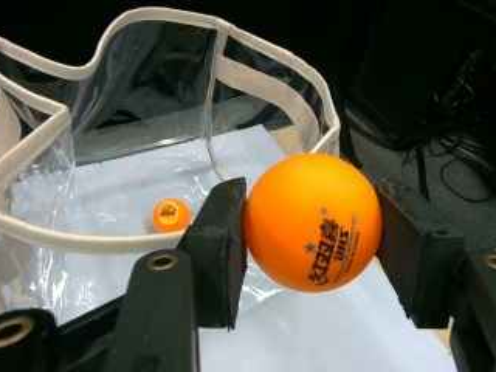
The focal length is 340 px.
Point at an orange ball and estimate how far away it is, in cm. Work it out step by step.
Location: (171, 217)
Opposite edges: (152, 215), (189, 215)
Size in pixels = 189 - 152 = 37 px
Physical size ≈ 3.9 cm
Depth = focal length × physical size / size in pixels = 340 × 3.9 / 37 = 35.8 cm
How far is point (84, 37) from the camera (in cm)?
103.7
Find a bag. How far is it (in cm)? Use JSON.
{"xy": [118, 134], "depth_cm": 38.7}
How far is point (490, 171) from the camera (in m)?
1.635
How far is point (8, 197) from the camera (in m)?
0.167
